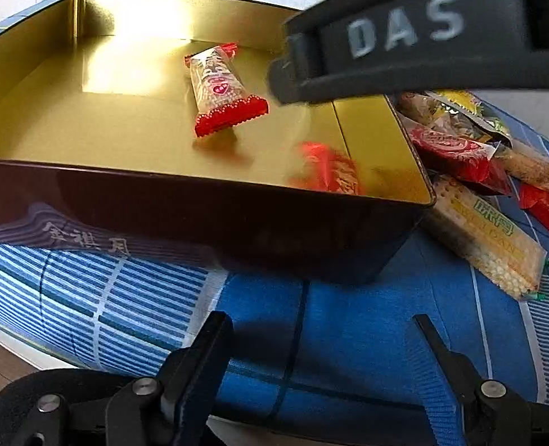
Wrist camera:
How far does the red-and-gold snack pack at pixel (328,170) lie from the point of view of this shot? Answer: 16.8 centimetres
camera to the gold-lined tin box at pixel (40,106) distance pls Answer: 19.8 centimetres
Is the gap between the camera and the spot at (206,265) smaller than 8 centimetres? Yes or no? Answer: no
